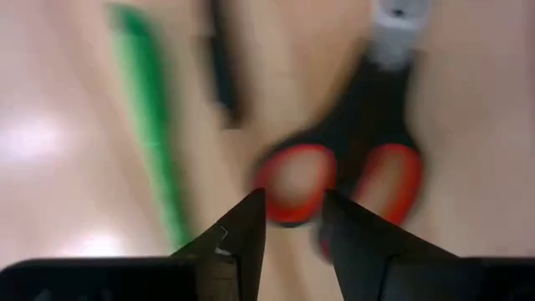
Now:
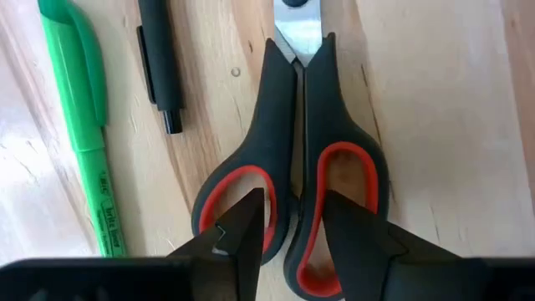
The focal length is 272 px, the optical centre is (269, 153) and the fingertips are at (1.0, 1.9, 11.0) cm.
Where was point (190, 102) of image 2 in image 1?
[244, 99]
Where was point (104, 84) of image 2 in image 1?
[170, 84]
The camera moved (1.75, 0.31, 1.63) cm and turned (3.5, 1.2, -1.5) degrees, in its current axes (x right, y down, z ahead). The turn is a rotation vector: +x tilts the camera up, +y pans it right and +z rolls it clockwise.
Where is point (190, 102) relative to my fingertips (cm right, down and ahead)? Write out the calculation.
In image 1: (244, 99)
Lens distortion: small
Without the rotation = (244, 99) rotated by (-3.5, -1.2, 1.5) degrees = (240, 115)
Shift in x = 240 - 190 = 50 px
Pixels from centre = 240 - 269 = -29 px
Depth = (focal length · move right - pixels from centre · move ahead) / shift = (272 · 1.75 - (-29) · 1.63) / 50 = (476 - (-47.27)) / 50 = 523.27 / 50 = 10.5 cm
Right of the camera = (x - centre x) · depth / focal length = (190 - 269) · 10.5 / 272 = -3.0 cm
Down from the camera = (y - centre y) · depth / focal length = (102 - 153) · 10.5 / 272 = -2.0 cm
Offset = (right, down, depth) - fingertips = (-3.0, -2.0, 10.5) - (1.0, 1.9, 11.0) = (-4.0, -3.9, -0.5) cm
Between the fingers? no
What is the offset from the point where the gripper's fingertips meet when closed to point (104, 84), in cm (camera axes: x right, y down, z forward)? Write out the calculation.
In image 1: (170, 84)
Lens distortion: small
Without the rotation = (170, 84) rotated by (-3.5, -1.2, 1.5) degrees = (167, 98)
Shift in x = 167 - 104 = 63 px
Pixels from centre = 167 - 269 = -102 px
Depth = (focal length · move right - pixels from centre · move ahead) / shift = (272 · 1.75 - (-102) · 1.63) / 63 = (476 - (-166.26)) / 63 = 642.26 / 63 = 10.2 cm
Right of the camera = (x - centre x) · depth / focal length = (104 - 269) · 10.2 / 272 = -6.2 cm
Down from the camera = (y - centre y) · depth / focal length = (84 - 153) · 10.2 / 272 = -2.6 cm
Offset = (right, down, depth) - fingertips = (-6.2, -2.6, 10.2) - (1.0, 1.9, 11.0) = (-7.2, -4.5, -0.8) cm
Between the fingers? no
